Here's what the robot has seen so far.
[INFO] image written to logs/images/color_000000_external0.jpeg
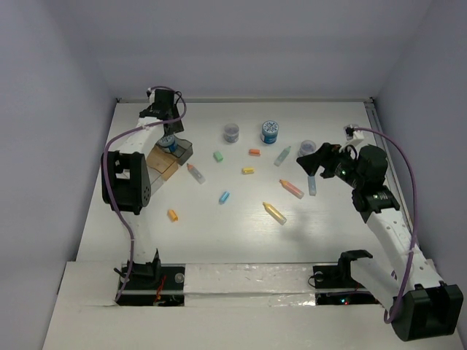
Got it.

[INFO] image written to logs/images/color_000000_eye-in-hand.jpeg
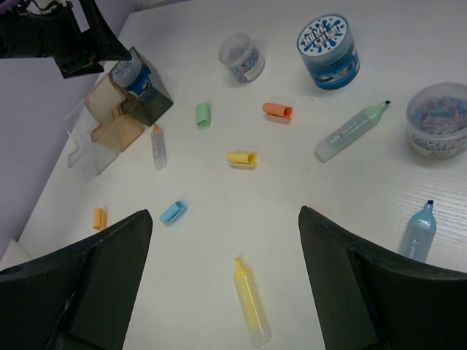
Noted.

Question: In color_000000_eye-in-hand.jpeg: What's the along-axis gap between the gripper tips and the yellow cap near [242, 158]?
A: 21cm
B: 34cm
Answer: A

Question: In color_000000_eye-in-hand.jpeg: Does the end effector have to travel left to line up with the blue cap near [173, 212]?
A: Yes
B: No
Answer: A

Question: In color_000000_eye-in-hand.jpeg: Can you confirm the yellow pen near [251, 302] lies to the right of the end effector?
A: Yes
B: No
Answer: A

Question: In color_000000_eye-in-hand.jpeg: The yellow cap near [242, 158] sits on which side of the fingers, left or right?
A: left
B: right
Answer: B

